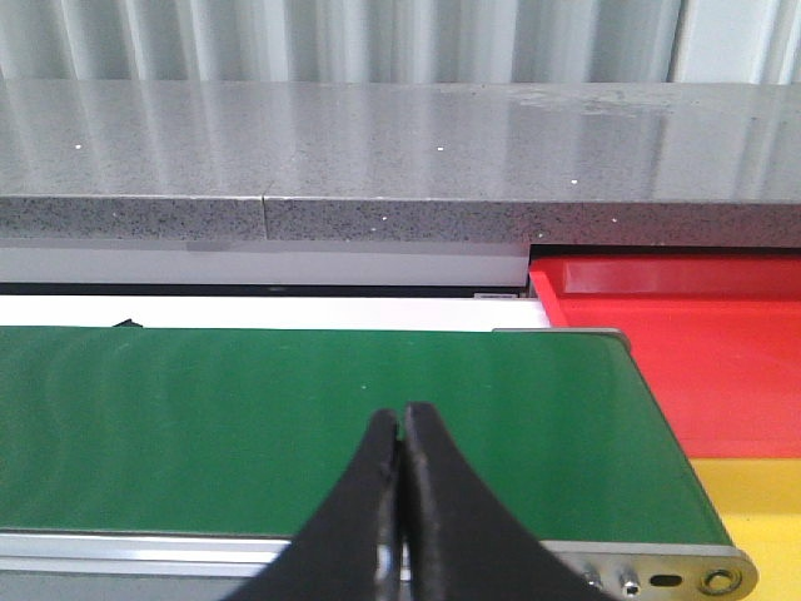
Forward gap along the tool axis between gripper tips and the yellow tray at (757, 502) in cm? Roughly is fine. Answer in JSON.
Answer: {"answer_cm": 17}
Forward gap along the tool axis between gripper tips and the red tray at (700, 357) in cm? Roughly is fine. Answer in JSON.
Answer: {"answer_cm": 31}
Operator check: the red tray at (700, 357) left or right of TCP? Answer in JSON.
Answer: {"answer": "right"}
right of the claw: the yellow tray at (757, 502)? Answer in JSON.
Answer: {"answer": true}
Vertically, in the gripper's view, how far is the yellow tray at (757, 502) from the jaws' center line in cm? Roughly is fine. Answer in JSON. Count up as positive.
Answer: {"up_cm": -15}
